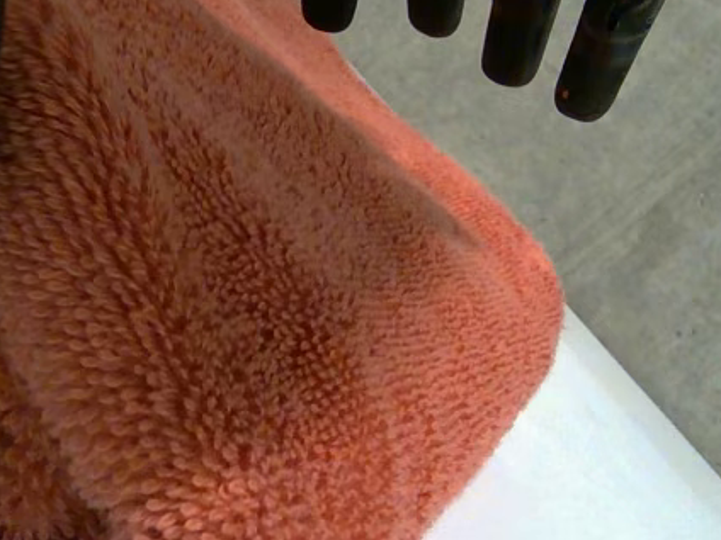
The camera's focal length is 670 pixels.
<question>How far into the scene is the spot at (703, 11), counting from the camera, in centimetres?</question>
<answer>61.9 cm.</answer>
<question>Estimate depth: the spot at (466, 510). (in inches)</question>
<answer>About 8.0 in.</answer>
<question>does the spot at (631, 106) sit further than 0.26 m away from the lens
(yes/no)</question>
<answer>Yes</answer>
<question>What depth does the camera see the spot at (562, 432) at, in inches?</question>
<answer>That's 12.8 in.</answer>
